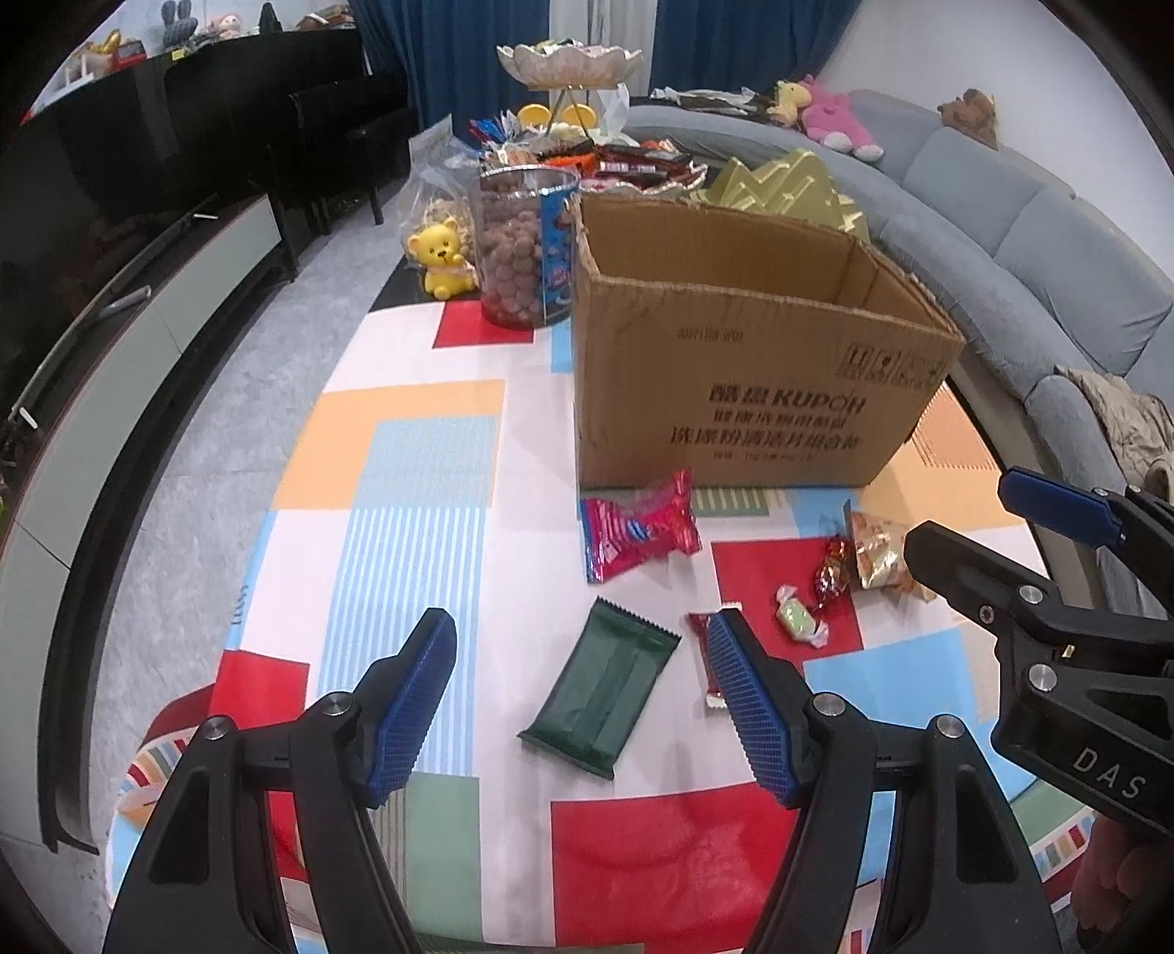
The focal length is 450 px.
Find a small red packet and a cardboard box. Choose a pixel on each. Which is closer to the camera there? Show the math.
Small red packet: pixel (621, 534), depth ≈ 25.5 cm
Cardboard box: pixel (748, 349), depth ≈ 20.2 cm
Compare the depths: 20.2 < 25.5
Closer: cardboard box
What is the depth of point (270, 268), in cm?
113.8
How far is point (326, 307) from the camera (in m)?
1.170
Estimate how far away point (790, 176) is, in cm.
32.1
